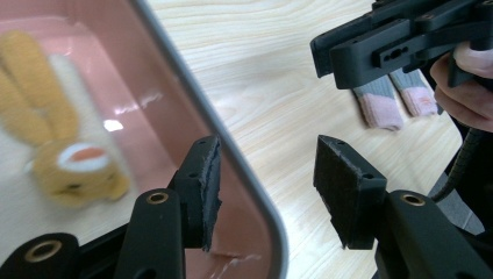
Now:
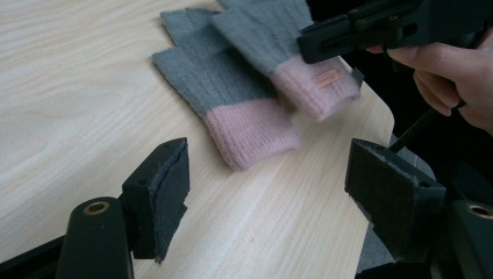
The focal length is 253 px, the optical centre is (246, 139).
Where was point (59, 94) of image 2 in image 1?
[306, 67]
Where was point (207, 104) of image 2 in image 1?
[364, 90]
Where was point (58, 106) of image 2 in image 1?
[306, 72]
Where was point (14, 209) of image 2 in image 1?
[296, 107]
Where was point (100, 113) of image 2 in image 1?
[319, 80]
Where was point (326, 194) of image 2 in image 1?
[411, 161]
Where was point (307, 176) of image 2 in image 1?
[402, 147]
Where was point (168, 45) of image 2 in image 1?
hidden
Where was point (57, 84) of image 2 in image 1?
[305, 62]
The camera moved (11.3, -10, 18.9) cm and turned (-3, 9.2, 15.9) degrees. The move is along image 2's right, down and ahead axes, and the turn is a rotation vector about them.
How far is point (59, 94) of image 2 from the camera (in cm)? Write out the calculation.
Same point in image 1: (306, 67)
Lens distortion: small
Corrected for the turn = (306, 67) rotated by (3, -9.2, -15.9) degrees = (242, 46)
Disparity in x = 242 - 59 = 183 px
Pixels from centre = 242 - 246 = -4 px
Depth = (focal length * move right - pixels from centre * move ahead) / disparity = (253 * 11.3 - (-4) * 18.9) / 183 = (2858.9 - (-75.6)) / 183 = 2934.5 / 183 = 16.0 cm
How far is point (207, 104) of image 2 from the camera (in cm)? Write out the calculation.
Same point in image 1: (364, 90)
Lens distortion: small
Corrected for the turn = (364, 90) rotated by (3, -9.2, -15.9) degrees = (301, 55)
Disparity in x = 301 - 207 = 94 px
Pixels from centre = 301 - 246 = 55 px
Depth = (focal length * move right - pixels from centre * move ahead) / disparity = (253 * 11.3 - 55 * 18.9) / 94 = (2858.9 - 1039.5) / 94 = 1819.4 / 94 = 19.4 cm
